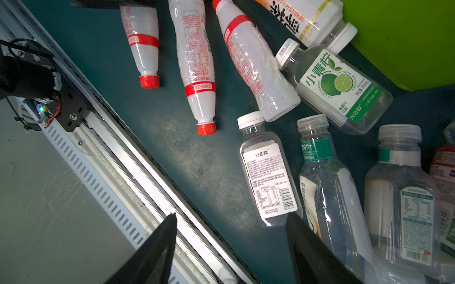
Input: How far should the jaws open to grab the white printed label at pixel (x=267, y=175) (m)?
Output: About 0.052 m across.
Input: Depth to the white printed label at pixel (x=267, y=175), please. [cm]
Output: Close to 22.8 cm.
